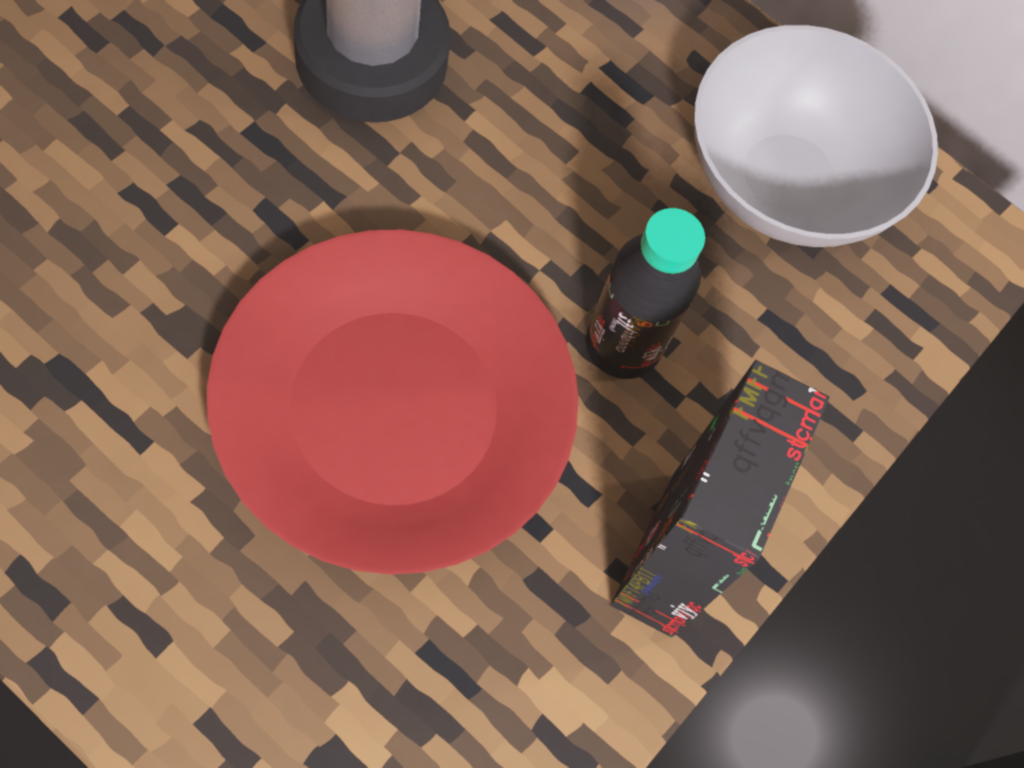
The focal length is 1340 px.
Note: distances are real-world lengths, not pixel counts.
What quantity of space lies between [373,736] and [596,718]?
4.62 inches

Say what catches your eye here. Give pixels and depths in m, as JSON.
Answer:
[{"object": "bottle", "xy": [646, 295], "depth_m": 0.694}, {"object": "box", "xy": [721, 500], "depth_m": 0.583}]

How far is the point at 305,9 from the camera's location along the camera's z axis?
815mm

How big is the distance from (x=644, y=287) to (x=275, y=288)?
0.213 meters

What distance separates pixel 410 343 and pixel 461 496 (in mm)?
97

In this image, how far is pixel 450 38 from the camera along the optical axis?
86.2 centimetres

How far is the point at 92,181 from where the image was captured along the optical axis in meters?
0.794

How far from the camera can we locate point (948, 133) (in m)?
1.016

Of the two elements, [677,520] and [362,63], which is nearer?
[677,520]

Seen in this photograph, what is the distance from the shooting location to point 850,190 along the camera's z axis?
33.29 inches

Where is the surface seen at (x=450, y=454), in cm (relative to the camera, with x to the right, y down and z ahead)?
(-3.4, 3.9, 75.1)

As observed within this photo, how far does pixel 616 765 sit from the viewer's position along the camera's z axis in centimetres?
70.1

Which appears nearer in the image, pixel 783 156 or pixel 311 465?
pixel 311 465

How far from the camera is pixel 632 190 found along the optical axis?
834mm

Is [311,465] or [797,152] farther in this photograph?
[797,152]

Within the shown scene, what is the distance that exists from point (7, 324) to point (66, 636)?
183 mm

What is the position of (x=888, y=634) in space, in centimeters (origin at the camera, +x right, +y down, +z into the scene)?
(47.4, 31.6, 169.2)

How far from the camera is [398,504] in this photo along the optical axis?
73.7cm
